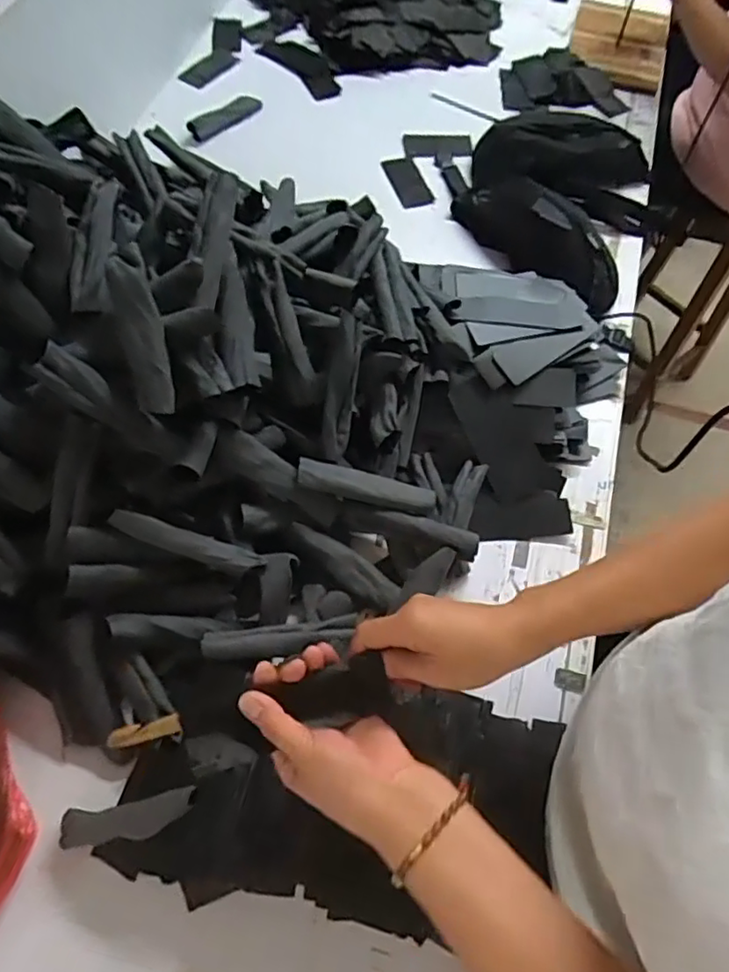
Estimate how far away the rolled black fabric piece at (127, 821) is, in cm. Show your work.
Opposite edges: (60, 831), (191, 806)
Real span ≈ 11.7 cm
Span in the image = √((191 − 60)² + (831 − 806)²) = 133 px
Focal length ≈ 600 px
Depth = focal length × real span ÷ span in the image = 600 × 11.7 ÷ 133 = 52.8 cm
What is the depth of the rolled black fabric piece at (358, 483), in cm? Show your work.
Opposite edges: (297, 470), (434, 507)
Real span ≈ 15.2 cm
Span in the image = √((434 − 297)² + (507 − 470)²) = 142 px
Depth = focal length × real span ÷ span in the image = 600 × 15.2 ÷ 142 = 64.2 cm
